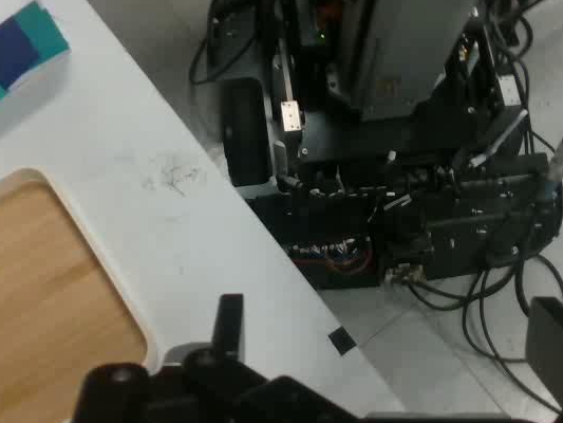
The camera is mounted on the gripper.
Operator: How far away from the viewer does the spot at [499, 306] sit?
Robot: approximately 1.078 m
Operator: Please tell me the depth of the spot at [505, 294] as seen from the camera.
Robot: approximately 1.083 m
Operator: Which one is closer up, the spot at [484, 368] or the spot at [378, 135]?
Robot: the spot at [378, 135]
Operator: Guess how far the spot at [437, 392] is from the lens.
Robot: approximately 1.040 m
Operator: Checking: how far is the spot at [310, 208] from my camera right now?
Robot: approximately 0.884 m
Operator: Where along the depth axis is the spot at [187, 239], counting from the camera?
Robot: approximately 0.494 m
